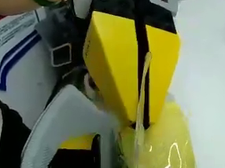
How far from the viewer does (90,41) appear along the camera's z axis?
0.249 feet

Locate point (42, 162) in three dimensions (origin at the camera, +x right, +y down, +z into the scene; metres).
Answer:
(-0.135, 0.137, 0.255)

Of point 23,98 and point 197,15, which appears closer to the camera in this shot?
point 197,15

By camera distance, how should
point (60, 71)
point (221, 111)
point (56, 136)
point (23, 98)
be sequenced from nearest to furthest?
point (56, 136), point (221, 111), point (23, 98), point (60, 71)

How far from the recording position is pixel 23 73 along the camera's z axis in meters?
1.65

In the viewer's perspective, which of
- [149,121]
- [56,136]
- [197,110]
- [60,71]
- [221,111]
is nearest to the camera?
[149,121]

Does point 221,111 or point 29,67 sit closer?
point 221,111

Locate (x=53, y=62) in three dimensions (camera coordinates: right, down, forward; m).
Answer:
(-0.740, -0.235, 1.940)

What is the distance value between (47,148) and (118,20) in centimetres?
28.1

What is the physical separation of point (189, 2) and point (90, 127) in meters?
1.43

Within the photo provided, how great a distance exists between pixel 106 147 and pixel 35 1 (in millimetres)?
325

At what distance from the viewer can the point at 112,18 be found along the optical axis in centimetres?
7.2

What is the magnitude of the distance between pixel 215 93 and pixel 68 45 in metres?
1.77

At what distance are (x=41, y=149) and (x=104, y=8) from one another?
27.7 cm

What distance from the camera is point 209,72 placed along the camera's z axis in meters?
0.46

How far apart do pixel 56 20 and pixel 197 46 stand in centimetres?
186.7

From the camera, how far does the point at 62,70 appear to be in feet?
7.37

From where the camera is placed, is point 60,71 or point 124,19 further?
point 60,71

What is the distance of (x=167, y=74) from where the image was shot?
0.248ft

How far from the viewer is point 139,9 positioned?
89 millimetres

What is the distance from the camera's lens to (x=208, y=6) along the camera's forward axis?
3.389 ft

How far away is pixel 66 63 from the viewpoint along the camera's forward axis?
200.8cm

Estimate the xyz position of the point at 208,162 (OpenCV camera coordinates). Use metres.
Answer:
(0.169, 0.160, 0.258)
